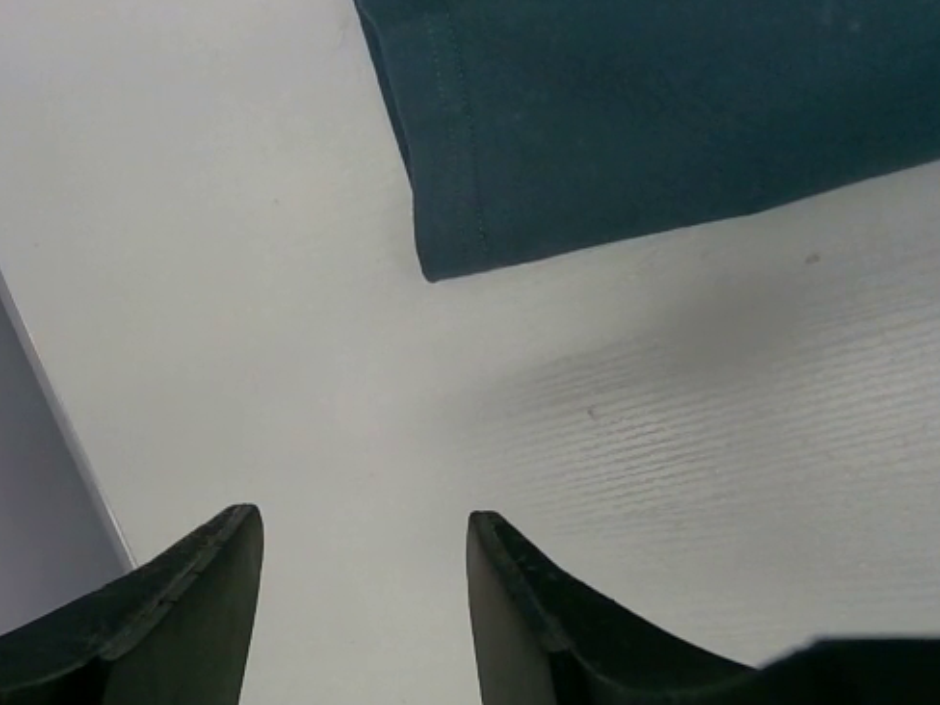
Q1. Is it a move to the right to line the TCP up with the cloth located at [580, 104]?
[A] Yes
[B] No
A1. [A] Yes

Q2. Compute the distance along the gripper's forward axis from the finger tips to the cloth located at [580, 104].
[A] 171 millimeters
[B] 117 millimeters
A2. [B] 117 millimeters

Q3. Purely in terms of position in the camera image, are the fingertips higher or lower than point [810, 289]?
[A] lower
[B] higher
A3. [A] lower

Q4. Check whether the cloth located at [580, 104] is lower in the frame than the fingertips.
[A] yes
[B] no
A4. [B] no

